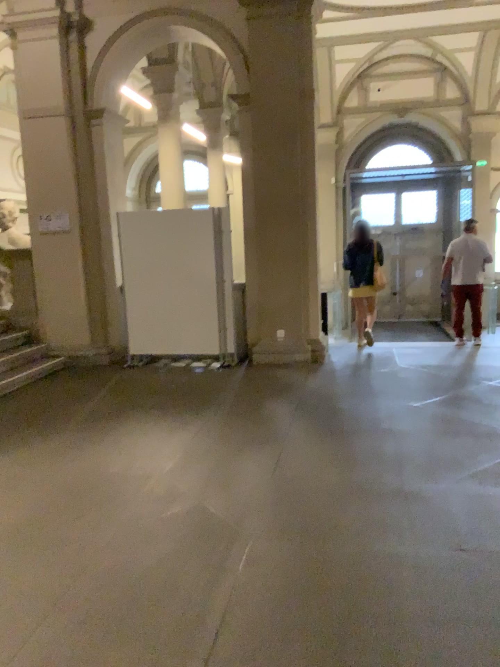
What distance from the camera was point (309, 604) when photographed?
2.30 meters

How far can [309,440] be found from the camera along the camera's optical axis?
4.20 metres

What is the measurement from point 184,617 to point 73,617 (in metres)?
0.46

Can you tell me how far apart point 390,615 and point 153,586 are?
1.02m

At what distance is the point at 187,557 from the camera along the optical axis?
269 centimetres

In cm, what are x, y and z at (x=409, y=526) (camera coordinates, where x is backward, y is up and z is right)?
(-288, -101, 82)

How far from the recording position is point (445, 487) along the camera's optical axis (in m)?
3.30

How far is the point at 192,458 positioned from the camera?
12.9 ft

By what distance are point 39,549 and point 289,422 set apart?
234cm

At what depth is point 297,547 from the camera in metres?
2.73

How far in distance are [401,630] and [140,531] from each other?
142 centimetres

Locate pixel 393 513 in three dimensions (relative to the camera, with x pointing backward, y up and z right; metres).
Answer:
(-3.02, -0.99, 0.77)

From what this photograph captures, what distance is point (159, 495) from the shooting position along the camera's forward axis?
3.37 metres

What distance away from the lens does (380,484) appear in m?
3.38

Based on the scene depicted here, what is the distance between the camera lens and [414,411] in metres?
4.72

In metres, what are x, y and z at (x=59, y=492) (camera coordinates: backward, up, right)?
(-3.46, -1.00, -1.19)
